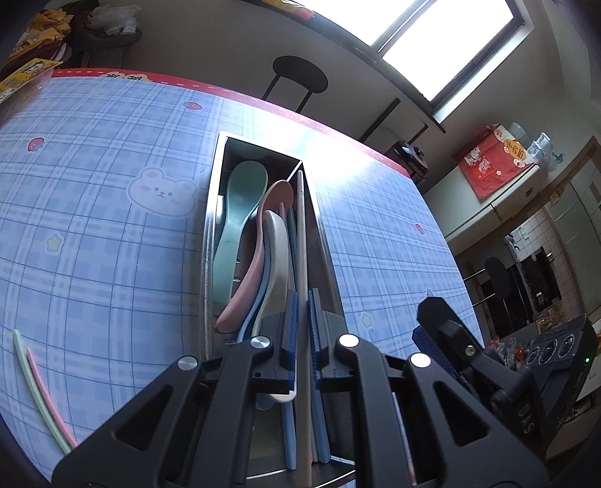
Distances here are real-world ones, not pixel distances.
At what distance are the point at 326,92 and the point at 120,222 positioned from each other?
120.4 cm

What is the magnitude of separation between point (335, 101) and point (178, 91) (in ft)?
3.442

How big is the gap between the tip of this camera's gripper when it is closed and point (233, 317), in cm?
4.5

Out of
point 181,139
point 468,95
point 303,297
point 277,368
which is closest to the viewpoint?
point 277,368

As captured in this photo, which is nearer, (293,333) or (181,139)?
(293,333)

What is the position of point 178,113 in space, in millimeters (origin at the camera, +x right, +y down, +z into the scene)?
(-157, -163, 235)

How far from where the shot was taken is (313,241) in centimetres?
18.9

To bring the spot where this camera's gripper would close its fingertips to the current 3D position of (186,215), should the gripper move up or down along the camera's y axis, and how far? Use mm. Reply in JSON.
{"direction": "up", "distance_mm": 56}

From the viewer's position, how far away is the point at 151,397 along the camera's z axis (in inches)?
1.77

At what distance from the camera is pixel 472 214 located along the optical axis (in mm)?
1319

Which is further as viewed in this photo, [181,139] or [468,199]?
[468,199]

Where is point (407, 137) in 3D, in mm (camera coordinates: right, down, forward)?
(731, -707, 1347)

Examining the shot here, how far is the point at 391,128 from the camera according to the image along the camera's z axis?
1.277m

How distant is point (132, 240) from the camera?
13.8 cm

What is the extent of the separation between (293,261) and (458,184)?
1.797 metres

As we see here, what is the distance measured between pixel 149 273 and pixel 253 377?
0.382ft

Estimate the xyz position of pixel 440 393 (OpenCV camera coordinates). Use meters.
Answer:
(0.044, 0.048, 0.050)

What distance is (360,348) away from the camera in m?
0.073

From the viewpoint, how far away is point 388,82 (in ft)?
3.268

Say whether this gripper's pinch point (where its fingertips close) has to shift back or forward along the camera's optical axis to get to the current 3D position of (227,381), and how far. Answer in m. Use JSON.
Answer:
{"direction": "back", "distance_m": 0.074}

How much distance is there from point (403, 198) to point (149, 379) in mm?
502

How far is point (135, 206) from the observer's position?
0.152 metres

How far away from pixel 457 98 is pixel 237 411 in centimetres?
188.5

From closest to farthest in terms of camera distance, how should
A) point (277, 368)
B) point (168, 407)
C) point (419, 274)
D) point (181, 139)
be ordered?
point (168, 407) < point (277, 368) < point (181, 139) < point (419, 274)

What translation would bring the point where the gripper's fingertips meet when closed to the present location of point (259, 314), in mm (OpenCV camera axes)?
(-26, 13, 10)

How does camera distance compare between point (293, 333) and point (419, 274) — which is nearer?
point (293, 333)

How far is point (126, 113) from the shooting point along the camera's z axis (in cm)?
18.8
